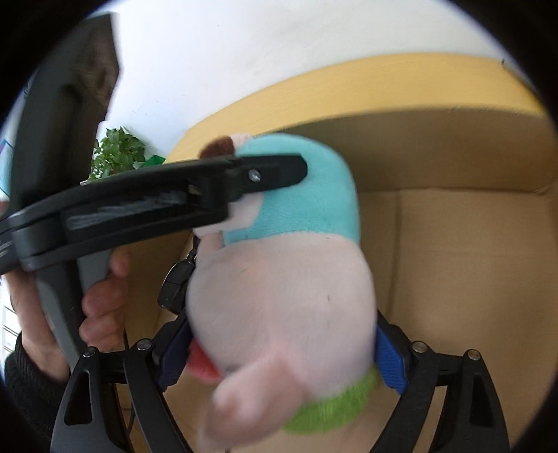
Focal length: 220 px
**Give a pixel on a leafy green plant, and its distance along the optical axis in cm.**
(117, 153), 70 cm

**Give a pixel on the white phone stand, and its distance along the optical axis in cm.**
This image doesn't seem to have a white phone stand in it.

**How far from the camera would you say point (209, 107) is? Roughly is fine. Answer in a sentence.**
The camera is 62 cm from point (209, 107).

